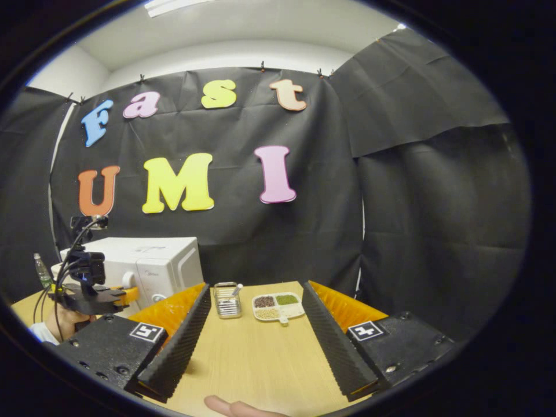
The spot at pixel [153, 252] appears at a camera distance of 372mm.
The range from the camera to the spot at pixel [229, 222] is 752mm.
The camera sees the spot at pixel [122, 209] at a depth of 644mm.
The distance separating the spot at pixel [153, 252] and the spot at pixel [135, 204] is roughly 477mm.
